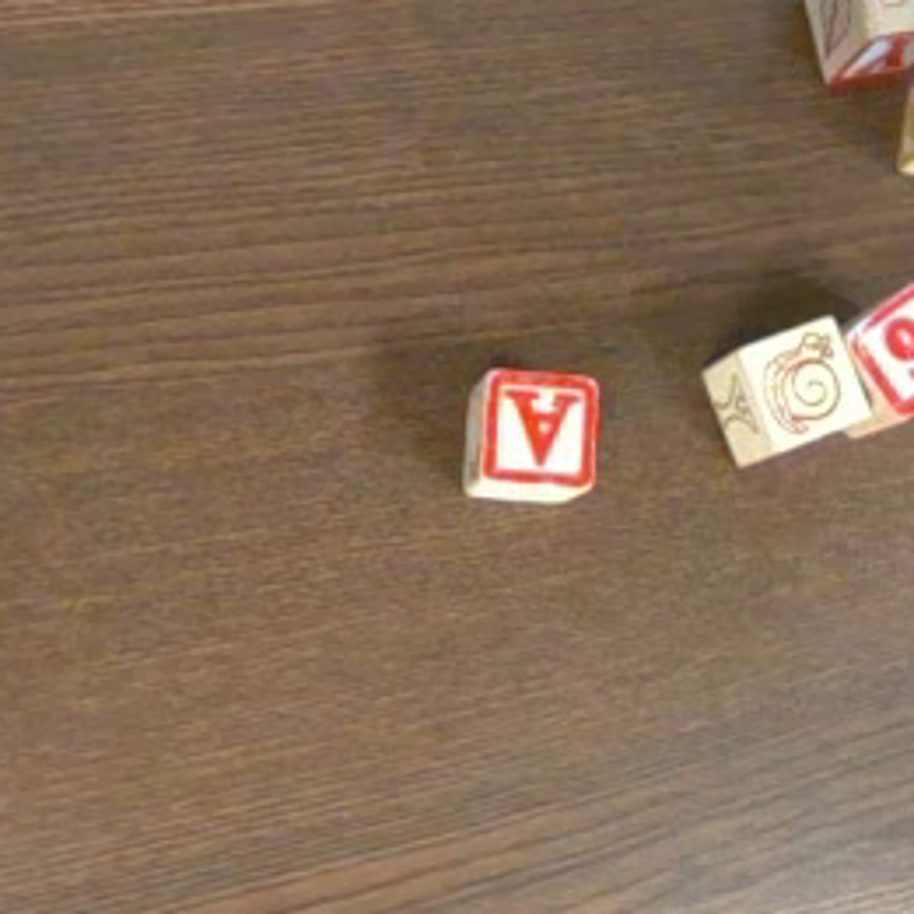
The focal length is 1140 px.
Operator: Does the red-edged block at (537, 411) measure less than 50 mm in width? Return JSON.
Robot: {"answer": true}
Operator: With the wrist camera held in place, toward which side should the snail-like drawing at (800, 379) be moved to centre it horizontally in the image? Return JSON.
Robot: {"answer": "left"}
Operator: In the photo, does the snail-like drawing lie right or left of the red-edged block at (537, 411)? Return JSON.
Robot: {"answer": "right"}
